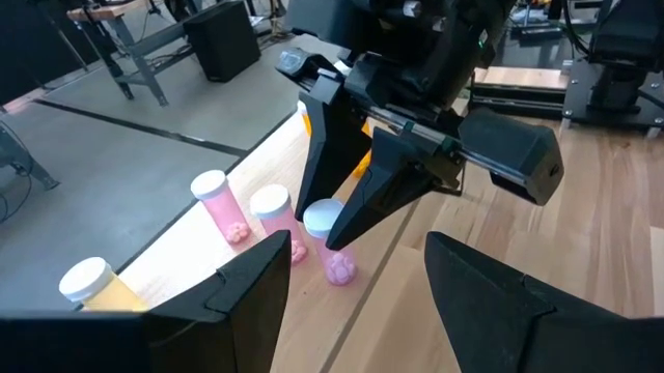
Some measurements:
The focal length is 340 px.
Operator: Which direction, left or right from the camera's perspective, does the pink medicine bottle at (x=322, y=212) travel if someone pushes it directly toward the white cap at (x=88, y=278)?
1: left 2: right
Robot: 1
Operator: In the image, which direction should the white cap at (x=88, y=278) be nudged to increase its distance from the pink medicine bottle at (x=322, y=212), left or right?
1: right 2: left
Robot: 2
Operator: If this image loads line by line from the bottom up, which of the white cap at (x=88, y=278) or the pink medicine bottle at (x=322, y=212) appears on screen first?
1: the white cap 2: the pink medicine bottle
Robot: 1
